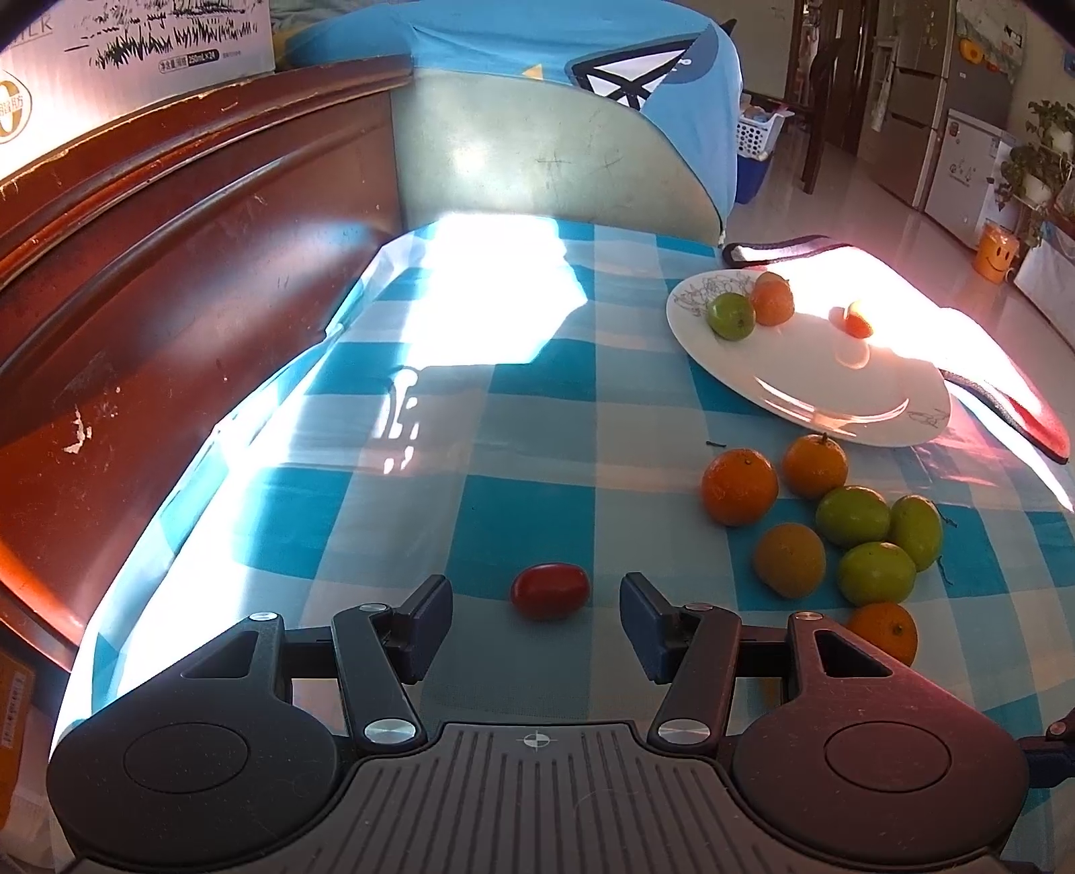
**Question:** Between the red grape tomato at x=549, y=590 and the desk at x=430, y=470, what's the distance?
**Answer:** Approximately 8.5 centimeters.

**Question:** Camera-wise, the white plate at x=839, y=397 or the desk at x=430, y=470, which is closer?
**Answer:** Pretty sure it's the desk.

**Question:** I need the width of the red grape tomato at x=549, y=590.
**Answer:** I'd say 2.8 centimeters.

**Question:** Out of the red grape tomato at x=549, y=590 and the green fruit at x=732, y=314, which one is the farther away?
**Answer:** Farther: the green fruit

